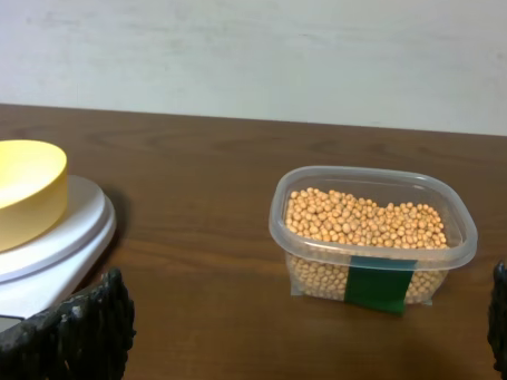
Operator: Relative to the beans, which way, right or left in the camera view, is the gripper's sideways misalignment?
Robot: Left
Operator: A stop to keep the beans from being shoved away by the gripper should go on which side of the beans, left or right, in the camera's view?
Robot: Right
